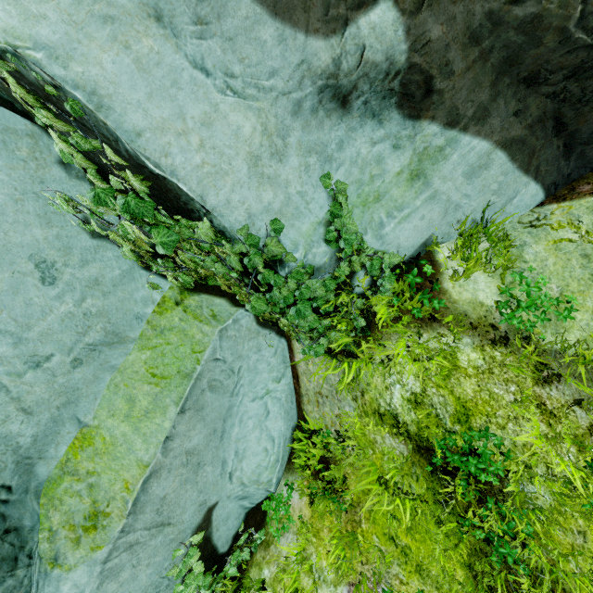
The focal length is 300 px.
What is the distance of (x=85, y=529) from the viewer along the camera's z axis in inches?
98.0

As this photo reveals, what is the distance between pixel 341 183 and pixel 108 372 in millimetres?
2845

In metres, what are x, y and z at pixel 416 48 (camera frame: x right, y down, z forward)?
(0.85, -1.76, 2.10)

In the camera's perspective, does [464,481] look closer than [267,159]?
No

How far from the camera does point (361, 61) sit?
7.00ft

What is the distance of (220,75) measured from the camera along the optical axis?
2049 millimetres

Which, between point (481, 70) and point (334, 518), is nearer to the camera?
point (481, 70)

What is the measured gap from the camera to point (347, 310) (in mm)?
3018

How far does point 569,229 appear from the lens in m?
2.78

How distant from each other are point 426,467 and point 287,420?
171cm

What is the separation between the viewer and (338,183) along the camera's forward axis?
2539mm

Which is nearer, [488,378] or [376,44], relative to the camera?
[376,44]

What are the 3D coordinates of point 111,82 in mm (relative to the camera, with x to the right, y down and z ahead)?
(-1096, -1267, 1759)

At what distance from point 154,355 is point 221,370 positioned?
70 centimetres

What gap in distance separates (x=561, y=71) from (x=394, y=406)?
3.17 meters

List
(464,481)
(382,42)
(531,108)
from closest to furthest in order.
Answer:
1. (382,42)
2. (531,108)
3. (464,481)

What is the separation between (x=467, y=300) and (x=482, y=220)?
0.85 m

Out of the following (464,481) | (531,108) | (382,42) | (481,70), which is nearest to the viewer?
(382,42)

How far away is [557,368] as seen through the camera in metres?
2.67

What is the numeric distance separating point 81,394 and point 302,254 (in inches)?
96.3

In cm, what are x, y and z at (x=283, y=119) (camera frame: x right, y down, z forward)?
(-10, -138, 231)

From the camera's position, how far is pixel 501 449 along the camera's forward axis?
2.78 meters

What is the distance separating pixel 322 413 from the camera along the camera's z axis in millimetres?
3768
